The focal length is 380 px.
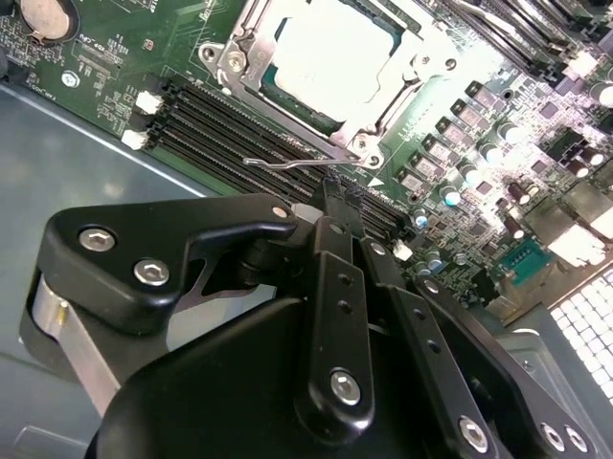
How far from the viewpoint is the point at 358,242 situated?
0.125m

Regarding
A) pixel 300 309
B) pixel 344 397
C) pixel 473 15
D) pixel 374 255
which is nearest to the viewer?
pixel 344 397

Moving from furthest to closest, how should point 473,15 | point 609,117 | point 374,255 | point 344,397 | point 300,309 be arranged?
point 609,117 → point 473,15 → point 374,255 → point 300,309 → point 344,397

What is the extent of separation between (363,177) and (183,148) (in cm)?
9.4

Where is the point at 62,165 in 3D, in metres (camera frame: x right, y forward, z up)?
(-0.110, 0.170, 0.028)

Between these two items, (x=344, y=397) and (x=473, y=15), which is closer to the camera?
(x=344, y=397)

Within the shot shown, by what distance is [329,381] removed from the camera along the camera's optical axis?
2.46 inches

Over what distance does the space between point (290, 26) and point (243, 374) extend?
0.144 metres

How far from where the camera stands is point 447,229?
216mm

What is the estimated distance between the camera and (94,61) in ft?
0.577

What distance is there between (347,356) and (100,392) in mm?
44

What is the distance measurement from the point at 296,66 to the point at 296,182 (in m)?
0.059

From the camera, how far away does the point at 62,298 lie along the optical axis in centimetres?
7.1

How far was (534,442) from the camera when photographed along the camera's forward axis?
0.074 m

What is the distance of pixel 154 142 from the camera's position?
185mm

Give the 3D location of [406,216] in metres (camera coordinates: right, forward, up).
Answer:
(0.056, 0.210, 0.006)

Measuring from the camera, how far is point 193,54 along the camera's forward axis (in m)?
0.172

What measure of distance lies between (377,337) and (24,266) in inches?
10.76

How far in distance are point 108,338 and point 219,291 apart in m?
0.038

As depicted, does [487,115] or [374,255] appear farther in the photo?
[487,115]

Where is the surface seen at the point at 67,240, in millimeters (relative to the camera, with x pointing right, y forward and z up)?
(-44, 69, -2)

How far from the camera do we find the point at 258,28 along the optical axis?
6.29 inches
